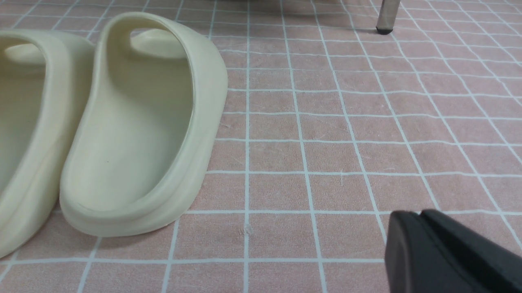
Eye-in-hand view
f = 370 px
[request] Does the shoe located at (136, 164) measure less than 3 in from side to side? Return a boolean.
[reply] False
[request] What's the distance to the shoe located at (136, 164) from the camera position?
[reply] Approximately 27.7 cm.
